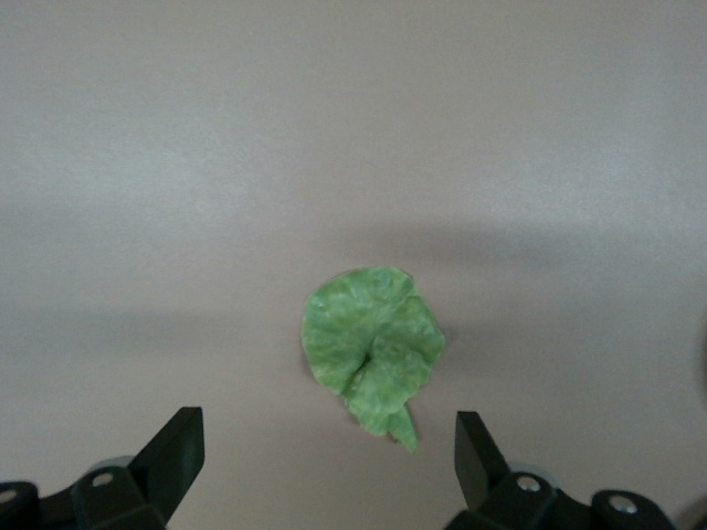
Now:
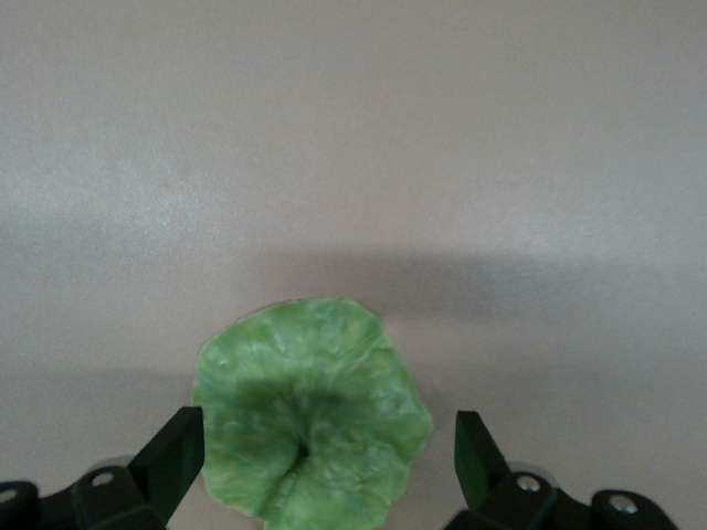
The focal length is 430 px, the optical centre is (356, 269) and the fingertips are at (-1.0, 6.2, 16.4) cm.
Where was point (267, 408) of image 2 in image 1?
[347, 332]
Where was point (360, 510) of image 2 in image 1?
[402, 388]
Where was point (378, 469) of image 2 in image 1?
[412, 367]
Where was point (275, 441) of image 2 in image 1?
[351, 350]
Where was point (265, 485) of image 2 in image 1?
[347, 375]
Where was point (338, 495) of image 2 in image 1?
[389, 379]
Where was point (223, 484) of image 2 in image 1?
[324, 373]
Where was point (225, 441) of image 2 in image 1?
[323, 351]
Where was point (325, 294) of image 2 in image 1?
[378, 263]
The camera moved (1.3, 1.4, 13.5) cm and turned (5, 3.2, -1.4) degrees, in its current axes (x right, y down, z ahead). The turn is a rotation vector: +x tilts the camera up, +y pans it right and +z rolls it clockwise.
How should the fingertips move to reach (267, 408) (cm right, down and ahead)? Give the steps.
Same point in image 1: (347, 332)
Lens distortion: small
Without the rotation = (347, 332) rotated by (-5, -3.2, 1.4) degrees = (321, 371)
Parallax in x = 321 - 267 = 54 px
Pixels from centre = 321 - 356 = -35 px
Depth = (focal length * move right - pixels from centre * move ahead) / parallax = (430 * 1.3 - (-35) * 13.5) / 54 = (559 - (-472.5)) / 54 = 1031.5 / 54 = 19.1 cm
Right of the camera = (x - centre x) * depth / focal length = (267 - 356) * 19.1 / 430 = -4.0 cm
Down from the camera = (y - centre y) * depth / focal length = (408 - 269) * 19.1 / 430 = 6.2 cm
Offset = (right, down, depth) - fingertips = (-4.0, 6.2, 19.1) - (-1.0, 6.2, 16.4) = (-3.0, 0.0, 2.7) cm
Between the fingers? no
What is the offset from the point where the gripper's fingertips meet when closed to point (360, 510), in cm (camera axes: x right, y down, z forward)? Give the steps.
Same point in image 1: (402, 388)
Lens distortion: small
Without the rotation = (402, 388) rotated by (-5, -3.2, 1.4) degrees = (375, 430)
Parallax in y = 430 - 510 = -80 px
Pixels from centre = 430 - 269 = 161 px
Depth = (focal length * move down - pixels from centre * move ahead) / parallax = (430 * 1.4 - 161 * 13.5) / (-80) = (602 - 2173.5) / (-80) = -1571.5 / (-80) = 19.6 cm
Right of the camera = (x - centre x) * depth / focal length = (360 - 356) * 19.6 / 430 = 0.2 cm
Down from the camera = (y - centre y) * depth / focal length = (510 - 269) * 19.6 / 430 = 11.0 cm
Offset = (right, down, depth) - fingertips = (0.2, 11.0, 19.6) - (-1.0, 6.2, 16.4) = (1.2, 4.8, 3.2) cm
Between the fingers? no
